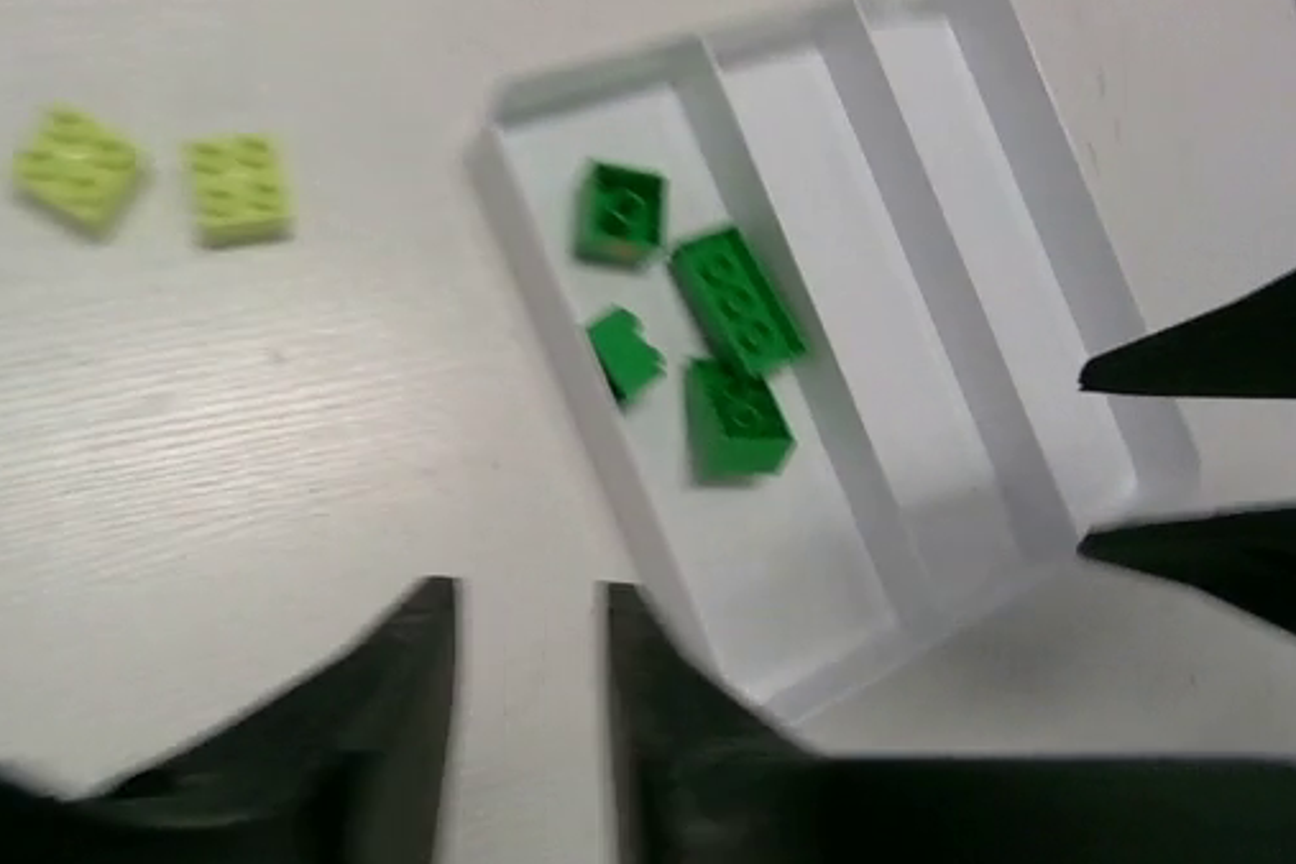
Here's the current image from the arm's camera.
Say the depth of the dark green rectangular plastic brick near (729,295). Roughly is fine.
42 centimeters
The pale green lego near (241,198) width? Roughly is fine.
3 centimeters
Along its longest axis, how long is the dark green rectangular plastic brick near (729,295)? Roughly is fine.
6 centimeters
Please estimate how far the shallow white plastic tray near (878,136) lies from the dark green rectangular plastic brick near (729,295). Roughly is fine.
11 centimeters
